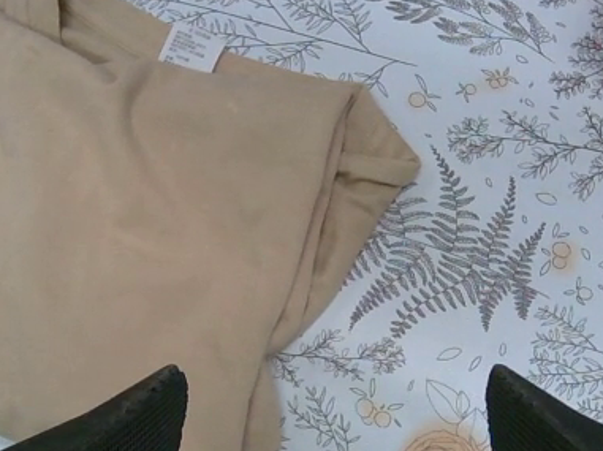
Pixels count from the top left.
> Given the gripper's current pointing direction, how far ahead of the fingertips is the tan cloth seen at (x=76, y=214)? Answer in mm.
141 mm.
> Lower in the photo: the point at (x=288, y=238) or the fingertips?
The fingertips.
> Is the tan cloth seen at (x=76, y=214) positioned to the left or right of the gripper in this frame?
Left.
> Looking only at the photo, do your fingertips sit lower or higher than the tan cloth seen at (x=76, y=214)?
Lower.
